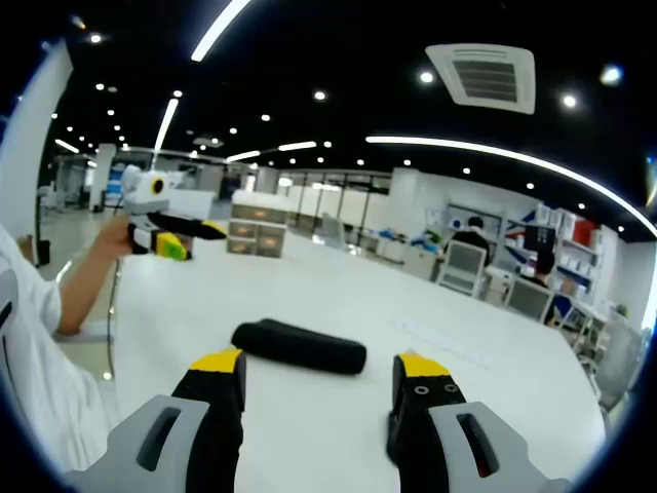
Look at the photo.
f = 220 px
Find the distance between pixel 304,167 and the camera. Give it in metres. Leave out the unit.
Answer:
5.768
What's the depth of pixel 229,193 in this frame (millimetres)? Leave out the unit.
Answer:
5379
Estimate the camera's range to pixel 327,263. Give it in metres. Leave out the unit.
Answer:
0.979
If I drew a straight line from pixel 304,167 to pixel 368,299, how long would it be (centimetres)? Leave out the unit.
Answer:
577.7
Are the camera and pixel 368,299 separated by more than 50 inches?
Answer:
No
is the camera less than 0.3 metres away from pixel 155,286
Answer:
No
